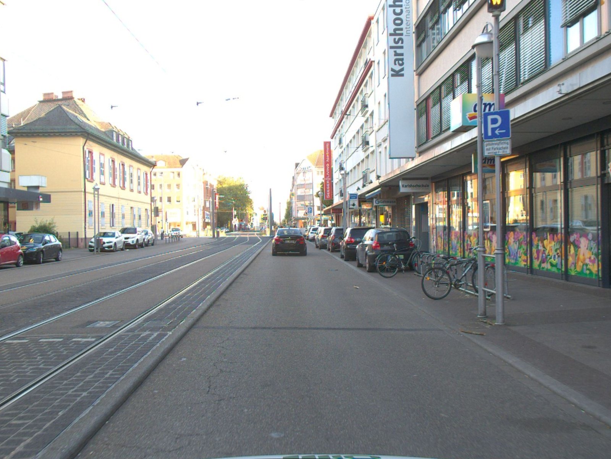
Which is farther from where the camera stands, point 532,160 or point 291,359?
point 532,160

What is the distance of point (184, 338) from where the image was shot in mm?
8474

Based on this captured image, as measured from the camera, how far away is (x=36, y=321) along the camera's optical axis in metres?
10.0

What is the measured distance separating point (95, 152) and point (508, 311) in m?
48.4

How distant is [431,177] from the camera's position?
27.4m

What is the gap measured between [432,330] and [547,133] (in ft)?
25.0

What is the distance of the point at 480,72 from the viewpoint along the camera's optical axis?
10.3m

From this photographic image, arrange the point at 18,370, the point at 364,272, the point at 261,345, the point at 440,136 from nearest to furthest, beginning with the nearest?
the point at 18,370 < the point at 261,345 < the point at 364,272 < the point at 440,136

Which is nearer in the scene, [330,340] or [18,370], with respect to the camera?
[18,370]

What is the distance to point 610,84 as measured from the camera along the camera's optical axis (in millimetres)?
9842

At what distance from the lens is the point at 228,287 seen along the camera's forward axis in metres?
15.5

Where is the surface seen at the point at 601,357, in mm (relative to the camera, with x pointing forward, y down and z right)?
(7199, 1413, 3437)

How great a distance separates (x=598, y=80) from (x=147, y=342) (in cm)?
793

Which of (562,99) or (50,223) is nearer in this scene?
(562,99)

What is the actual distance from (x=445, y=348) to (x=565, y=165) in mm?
8567

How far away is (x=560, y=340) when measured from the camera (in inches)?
322

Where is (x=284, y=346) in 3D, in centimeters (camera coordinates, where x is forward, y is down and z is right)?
(824, 148, -28)

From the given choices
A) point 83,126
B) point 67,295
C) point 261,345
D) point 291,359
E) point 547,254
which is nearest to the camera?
point 291,359

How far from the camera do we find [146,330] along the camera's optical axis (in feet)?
29.1

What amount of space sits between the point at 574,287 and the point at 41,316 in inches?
431

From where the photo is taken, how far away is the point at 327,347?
8093mm

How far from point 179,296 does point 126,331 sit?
493 cm

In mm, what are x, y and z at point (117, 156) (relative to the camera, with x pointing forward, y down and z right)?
(60555, -6869, -18487)
